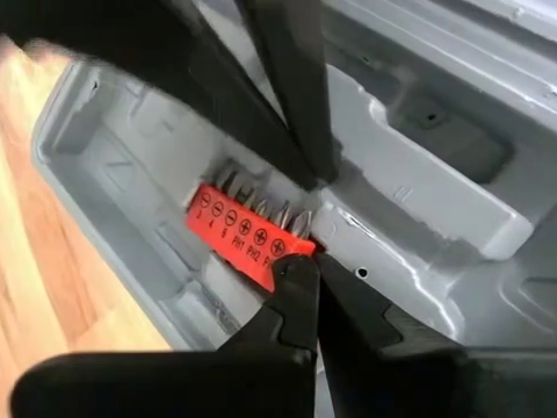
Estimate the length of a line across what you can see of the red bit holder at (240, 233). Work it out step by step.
True size: about 1.8 cm
Opposite edges: (231, 263), (258, 216)
Size in pixels = sqrt((258 - 231)^2 + (263 - 216)^2) = 54 px
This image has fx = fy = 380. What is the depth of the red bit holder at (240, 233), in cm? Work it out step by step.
Distance = focal length * true size / size in pixels = 380 * 1.8 / 54 = 12.7 cm
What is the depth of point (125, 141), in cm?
14.5
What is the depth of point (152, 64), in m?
0.06
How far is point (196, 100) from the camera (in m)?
0.07
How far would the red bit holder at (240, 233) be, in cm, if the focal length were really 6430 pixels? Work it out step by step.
Distance = focal length * true size / size in pixels = 6430 * 1.8 / 54 = 214.3 cm
